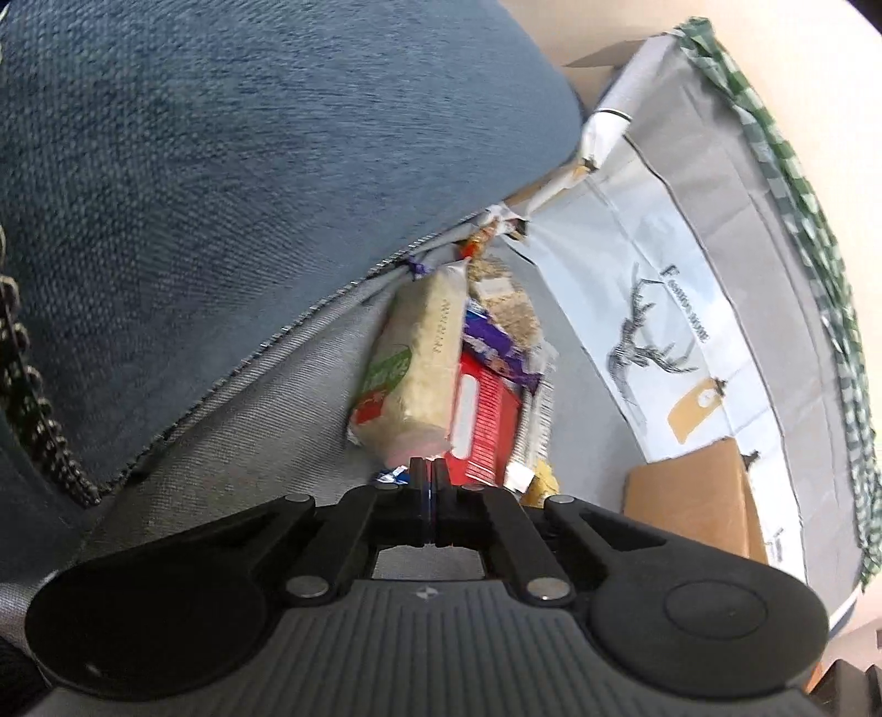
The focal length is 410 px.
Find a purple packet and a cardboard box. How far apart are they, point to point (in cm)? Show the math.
Purple packet: at (485, 340), depth ≈ 25.9 cm
Cardboard box: at (696, 496), depth ≈ 31.3 cm
Offset in the image plane ≈ 25.6 cm
Depth offset = 31.3 - 25.9 = 5.4 cm
Total distance = √(offset in the image plane² + depth offset²) = √(25.6² + 5.4²) = 26.2 cm
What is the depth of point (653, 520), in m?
0.331
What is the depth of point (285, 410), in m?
0.164
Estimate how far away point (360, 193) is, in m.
0.083
